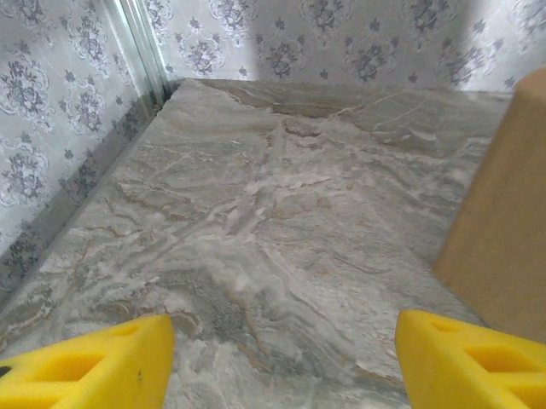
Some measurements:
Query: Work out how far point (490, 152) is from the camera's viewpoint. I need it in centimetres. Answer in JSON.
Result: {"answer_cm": 16.9}
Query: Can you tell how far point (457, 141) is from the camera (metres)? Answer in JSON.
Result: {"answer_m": 0.368}
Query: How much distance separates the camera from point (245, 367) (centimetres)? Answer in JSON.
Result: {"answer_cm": 22.7}
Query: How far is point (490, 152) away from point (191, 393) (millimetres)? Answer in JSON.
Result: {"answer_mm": 229}
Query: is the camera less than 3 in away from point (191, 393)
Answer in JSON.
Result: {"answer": false}
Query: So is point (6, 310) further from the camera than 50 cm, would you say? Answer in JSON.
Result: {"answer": false}
